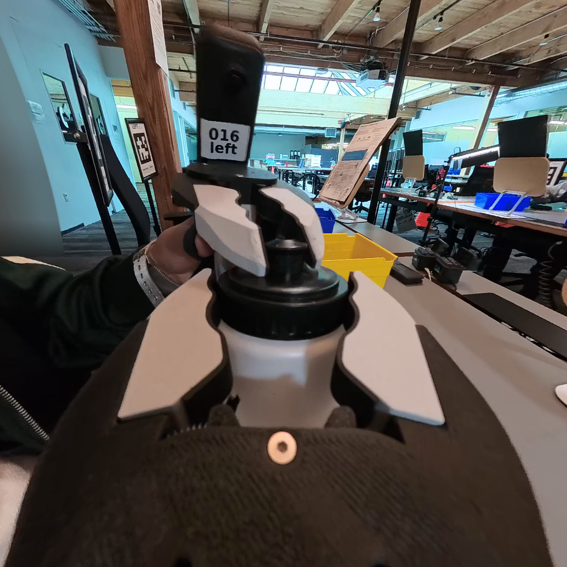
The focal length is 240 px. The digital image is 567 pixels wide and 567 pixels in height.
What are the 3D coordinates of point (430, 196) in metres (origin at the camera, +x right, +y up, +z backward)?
(1.458, 0.860, -2.361)

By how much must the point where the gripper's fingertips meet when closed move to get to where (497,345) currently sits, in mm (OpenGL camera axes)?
(401, -122, -300)

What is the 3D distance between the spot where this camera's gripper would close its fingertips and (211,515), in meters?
0.115

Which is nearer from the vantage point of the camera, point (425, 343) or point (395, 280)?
point (425, 343)

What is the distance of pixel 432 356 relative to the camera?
77 mm

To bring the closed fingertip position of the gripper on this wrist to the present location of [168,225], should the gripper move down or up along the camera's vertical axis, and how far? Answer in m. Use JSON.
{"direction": "up", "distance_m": 0.404}

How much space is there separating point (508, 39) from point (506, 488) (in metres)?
8.187

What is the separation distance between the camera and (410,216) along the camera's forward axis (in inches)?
134.24

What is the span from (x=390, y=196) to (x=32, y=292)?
10.644ft

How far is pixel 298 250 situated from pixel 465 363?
17.60 inches

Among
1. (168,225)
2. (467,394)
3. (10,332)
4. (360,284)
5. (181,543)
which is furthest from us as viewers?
(168,225)

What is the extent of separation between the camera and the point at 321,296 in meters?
0.101

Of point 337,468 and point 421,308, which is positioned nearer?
point 337,468

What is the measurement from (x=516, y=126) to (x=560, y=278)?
1.443 meters

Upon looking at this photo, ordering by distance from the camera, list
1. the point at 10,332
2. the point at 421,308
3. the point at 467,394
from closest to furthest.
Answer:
the point at 467,394, the point at 10,332, the point at 421,308

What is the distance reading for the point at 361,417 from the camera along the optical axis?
0.069 m

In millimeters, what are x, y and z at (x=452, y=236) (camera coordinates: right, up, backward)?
(1716, 479, -2419)

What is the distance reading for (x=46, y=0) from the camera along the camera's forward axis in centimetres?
323.3

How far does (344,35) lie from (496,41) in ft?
10.436

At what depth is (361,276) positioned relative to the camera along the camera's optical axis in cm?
12.0

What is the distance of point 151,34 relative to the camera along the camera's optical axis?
4.190 feet

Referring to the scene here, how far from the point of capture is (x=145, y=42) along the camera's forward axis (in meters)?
1.306

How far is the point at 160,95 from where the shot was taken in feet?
4.653

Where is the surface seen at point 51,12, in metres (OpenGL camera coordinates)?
(-3.234, 3.778, -3.317)

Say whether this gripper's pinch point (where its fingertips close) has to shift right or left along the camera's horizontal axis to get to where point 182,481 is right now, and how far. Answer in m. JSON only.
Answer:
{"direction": "left", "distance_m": 0.019}

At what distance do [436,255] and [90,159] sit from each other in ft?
3.344

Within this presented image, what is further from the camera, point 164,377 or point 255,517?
point 164,377
